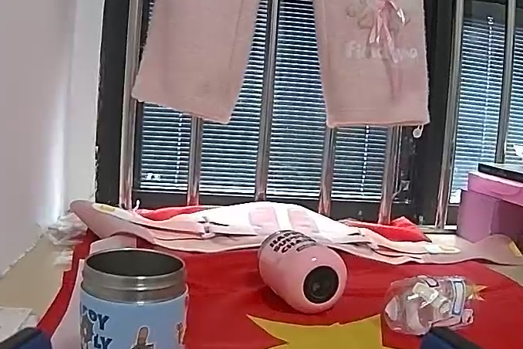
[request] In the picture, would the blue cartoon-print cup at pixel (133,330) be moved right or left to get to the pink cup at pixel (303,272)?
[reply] Right.
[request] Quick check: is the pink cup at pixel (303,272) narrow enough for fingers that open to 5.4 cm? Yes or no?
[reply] No.
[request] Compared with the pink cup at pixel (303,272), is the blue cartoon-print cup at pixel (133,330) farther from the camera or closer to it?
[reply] Closer.
